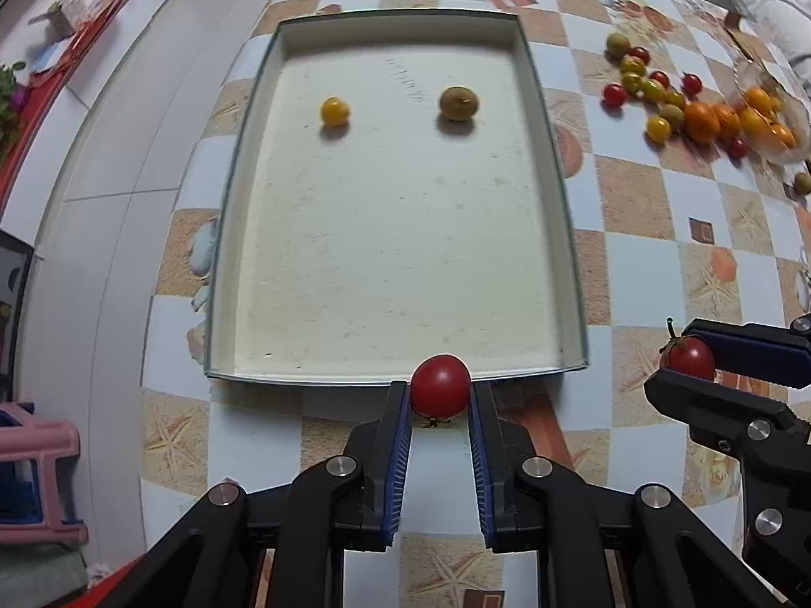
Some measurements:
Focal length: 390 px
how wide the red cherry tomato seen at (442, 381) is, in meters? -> 0.019
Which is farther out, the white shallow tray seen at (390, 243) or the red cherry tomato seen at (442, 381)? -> white shallow tray
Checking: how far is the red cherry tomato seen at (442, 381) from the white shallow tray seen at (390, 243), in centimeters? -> 14.2
